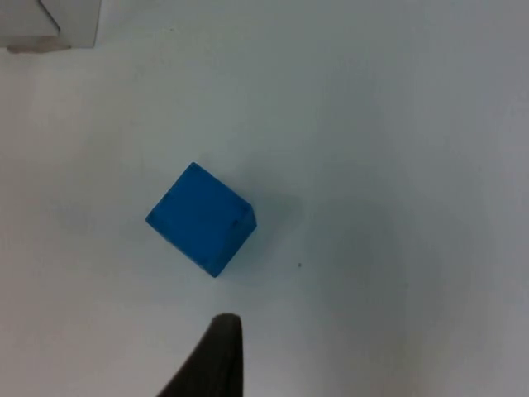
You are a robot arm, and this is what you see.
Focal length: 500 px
What's the actual width across the blue block at [201, 215]?
Answer:
around 6.3 centimetres
For this image, determine the depth of the blue block at [201, 215].
Answer:
around 31.8 centimetres
